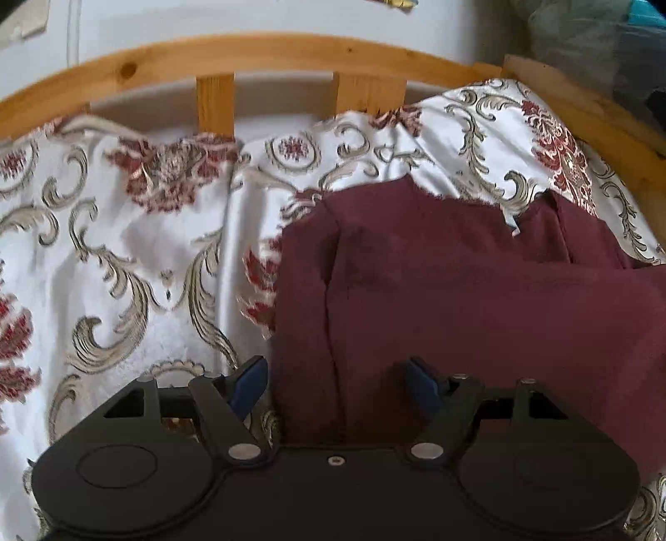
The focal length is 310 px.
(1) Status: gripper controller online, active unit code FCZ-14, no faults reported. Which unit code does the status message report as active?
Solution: The active unit code is FCZ-14.
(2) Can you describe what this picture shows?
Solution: A black gripper is in front of a maroon cloth lying on shiny white fabric with a red and gold ornate pattern, with a curved wooden frame behind.
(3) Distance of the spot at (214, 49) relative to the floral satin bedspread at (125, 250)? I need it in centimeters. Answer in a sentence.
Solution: The estimated distance from the spot at (214, 49) to the floral satin bedspread at (125, 250) is 25.6 centimeters.
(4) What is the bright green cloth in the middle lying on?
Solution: The cloth in the middle is maroon, not bright green, and it lies on shiny patterned fabric.
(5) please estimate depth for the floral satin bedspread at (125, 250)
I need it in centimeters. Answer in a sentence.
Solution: The floral satin bedspread at (125, 250) has a depth from the camera of 22.3 centimeters.
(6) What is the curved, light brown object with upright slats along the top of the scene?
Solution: A wooden frame or headboard
